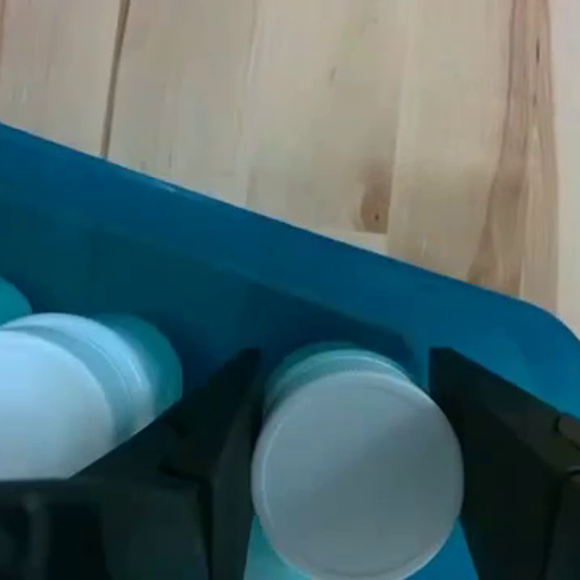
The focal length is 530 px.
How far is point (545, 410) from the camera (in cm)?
7.6
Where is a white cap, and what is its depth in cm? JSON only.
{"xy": [356, 468], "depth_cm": 8.3}
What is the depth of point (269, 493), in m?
0.080
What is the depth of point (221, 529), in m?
0.067
